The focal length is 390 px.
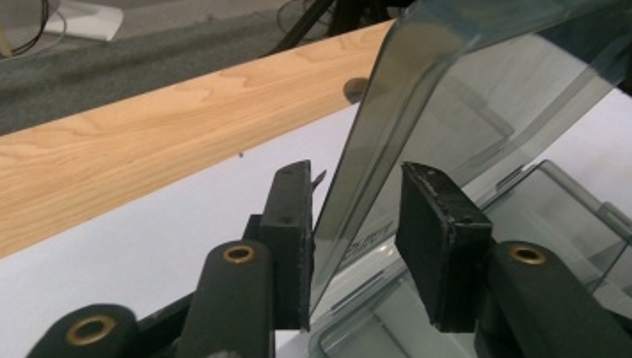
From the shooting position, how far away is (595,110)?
1.226 ft

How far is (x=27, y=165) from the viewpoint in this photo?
241 millimetres

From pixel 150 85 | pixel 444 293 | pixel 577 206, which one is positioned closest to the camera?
pixel 444 293

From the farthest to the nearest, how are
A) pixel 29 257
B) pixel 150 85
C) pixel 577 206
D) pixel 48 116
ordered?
pixel 150 85, pixel 48 116, pixel 577 206, pixel 29 257

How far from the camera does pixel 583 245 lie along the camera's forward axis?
228 millimetres

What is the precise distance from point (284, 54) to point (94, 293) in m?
0.27

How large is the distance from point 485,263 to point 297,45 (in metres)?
1.57

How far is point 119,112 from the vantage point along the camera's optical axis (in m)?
0.28

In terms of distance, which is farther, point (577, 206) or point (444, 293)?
point (577, 206)

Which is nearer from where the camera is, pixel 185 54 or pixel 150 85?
pixel 150 85

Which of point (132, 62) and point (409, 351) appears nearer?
point (409, 351)

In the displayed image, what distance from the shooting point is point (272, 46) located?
1.54m

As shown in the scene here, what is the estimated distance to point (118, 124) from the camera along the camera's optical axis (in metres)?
0.28

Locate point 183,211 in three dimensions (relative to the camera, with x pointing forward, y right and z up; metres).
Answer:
(0.220, -0.076, -0.019)

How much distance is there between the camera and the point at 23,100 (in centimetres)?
114.3

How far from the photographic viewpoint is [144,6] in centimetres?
153.5

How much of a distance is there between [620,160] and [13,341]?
1.442 feet

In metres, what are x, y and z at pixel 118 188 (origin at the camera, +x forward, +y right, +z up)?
(0.245, -0.126, -0.006)

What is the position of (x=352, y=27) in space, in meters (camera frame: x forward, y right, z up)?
(1.440, 0.135, 0.561)

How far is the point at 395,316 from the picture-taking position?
0.656ft

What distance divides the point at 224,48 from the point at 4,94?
2.323 ft

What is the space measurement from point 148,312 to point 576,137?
0.36m

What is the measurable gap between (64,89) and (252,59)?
2.065 ft
